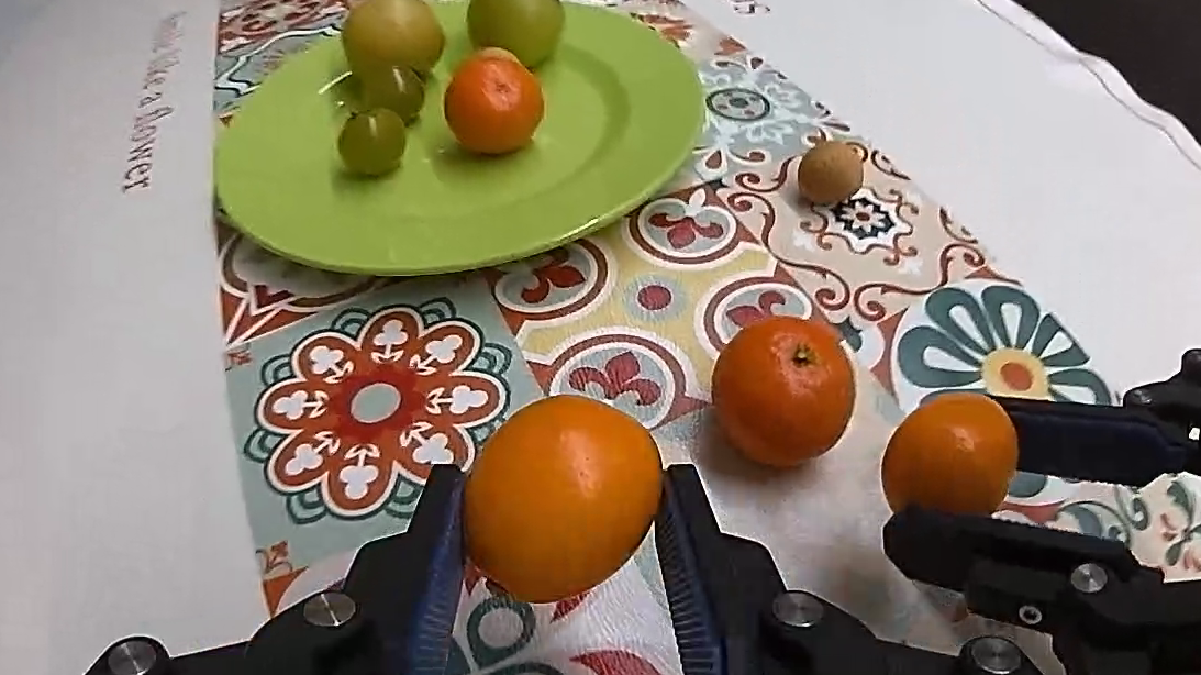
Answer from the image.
Looking through the camera, the patterned table runner is about 20.8cm away.
The orange lies at roughly 10.3cm from the camera.
The width across the orange works out to 3.2cm.
